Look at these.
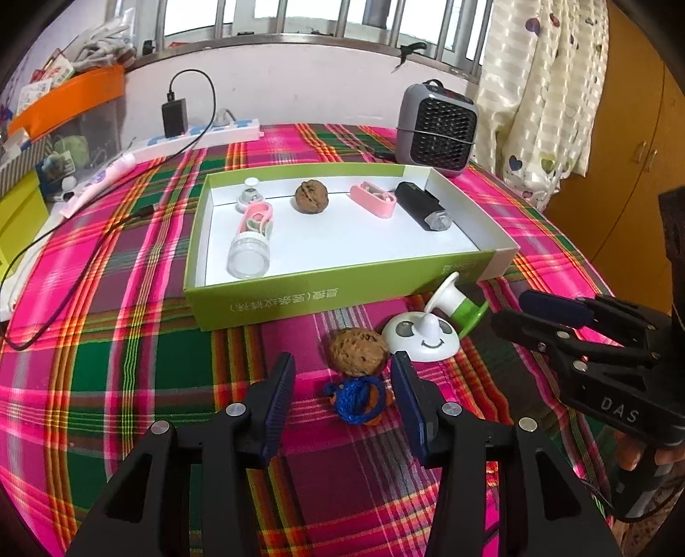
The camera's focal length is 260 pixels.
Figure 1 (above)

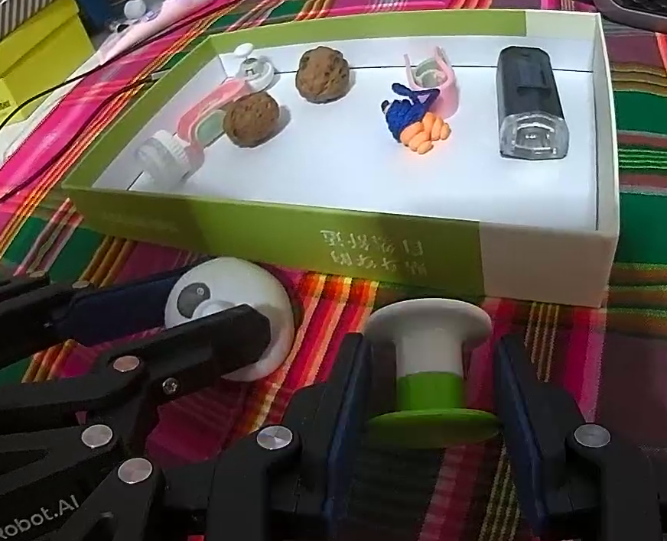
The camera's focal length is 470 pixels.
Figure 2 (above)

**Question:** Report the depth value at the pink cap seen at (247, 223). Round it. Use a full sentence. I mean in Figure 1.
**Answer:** The photo places the pink cap seen at (247, 223) at a depth of 0.18 m.

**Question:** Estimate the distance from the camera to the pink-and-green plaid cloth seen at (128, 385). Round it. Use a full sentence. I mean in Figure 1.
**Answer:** The z-distance from the camera to the pink-and-green plaid cloth seen at (128, 385) is 0.11 m.

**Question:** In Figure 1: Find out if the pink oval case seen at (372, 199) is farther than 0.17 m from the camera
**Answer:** yes

